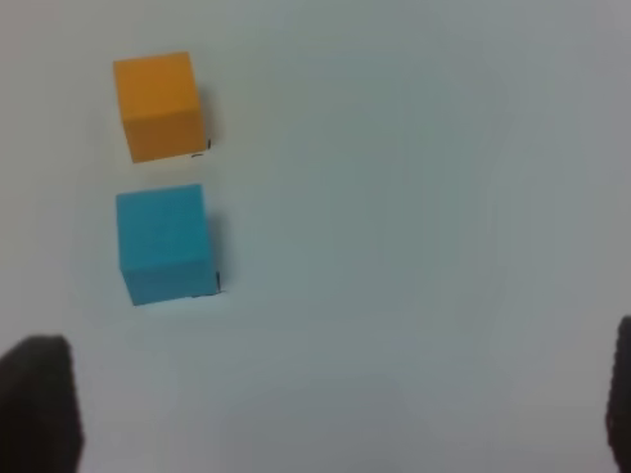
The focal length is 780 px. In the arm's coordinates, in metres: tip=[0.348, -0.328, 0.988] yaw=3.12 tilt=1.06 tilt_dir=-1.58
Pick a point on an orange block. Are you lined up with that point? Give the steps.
Orange block: pixel (157, 104)
Spot straight below the gripper: below the picture
Gap right in the picture ~ -0.077 m
Gap up in the picture ~ 0.222 m
Picture right, in the arm's axes = (cos(yaw), sin(yaw)) = (cos(3.12), sin(3.12)) = (-1.000, 0.022)
Picture up, in the arm's axes = (-sin(yaw), cos(yaw)) = (-0.022, -1.000)
Move = gap right * picture right + gap up * picture up = -0.077 * (-1.000, 0.022) + 0.222 * (-0.022, -1.000) = (0.072, -0.224) m
Goal = tip + move = (0.348, -0.328) + (0.072, -0.224) = (0.420, -0.552) m
Length of the move = sqrt(0.072**2 + (-0.224)**2) = 0.235 m
Lined up (within 0.02 m)? 0.235 >= 0.02, so no
